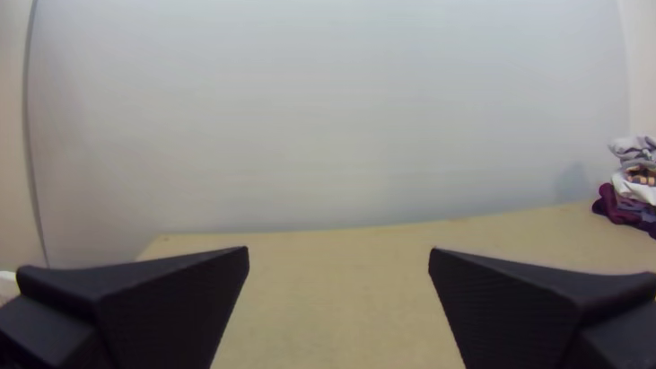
What distance is there between the surface at <288, 129> and the surface at <283, 118> in millimeters? Answer in JSON.
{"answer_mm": 22}
Need the camera-distance difference: the surface at <283, 118> minus the surface at <476, 278>. Use millimeters. Answer in JSON.
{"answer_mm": 477}
distance from camera to the surface at <338, 51> in millimeters? Answer in JSON.
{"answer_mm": 537}
Check: the surface at <266, 206> nearer than 1000 millimeters to camera? Answer in JSON.
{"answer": true}
Of the surface at <603, 164> and the surface at <288, 129>, which has the smaller depth? Answer in JSON.
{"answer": "surface at <288, 129>"}
Is the camera more than 270 millimeters away from the surface at <555, 74>? Answer in JSON.
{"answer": true}
